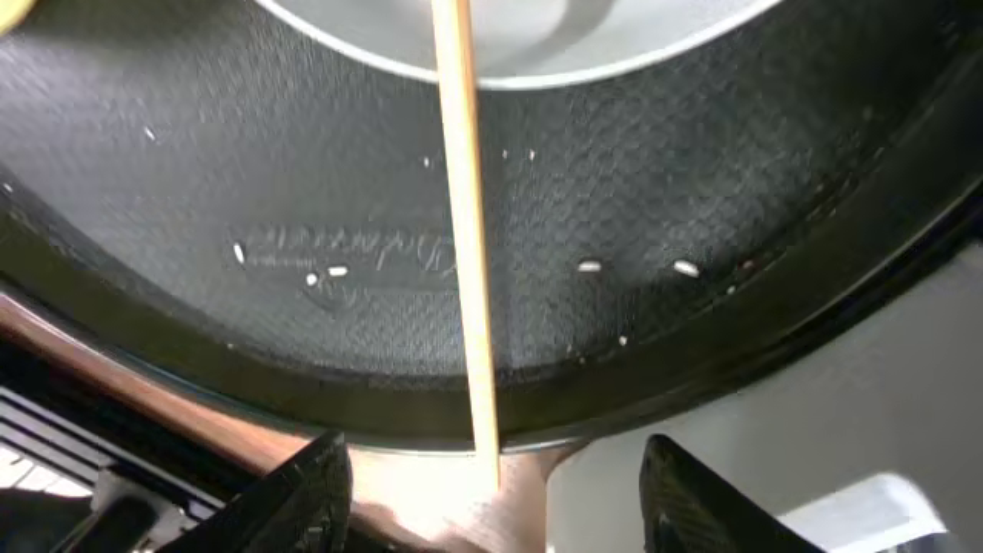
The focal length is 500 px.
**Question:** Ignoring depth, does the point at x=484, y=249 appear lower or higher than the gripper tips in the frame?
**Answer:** higher

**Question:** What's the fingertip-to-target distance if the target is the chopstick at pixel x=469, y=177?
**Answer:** 6.3 centimeters

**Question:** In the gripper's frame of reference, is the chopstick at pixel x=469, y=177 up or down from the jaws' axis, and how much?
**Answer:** up: 4.3 centimeters

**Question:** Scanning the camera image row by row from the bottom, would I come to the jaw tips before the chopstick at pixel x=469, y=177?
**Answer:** yes

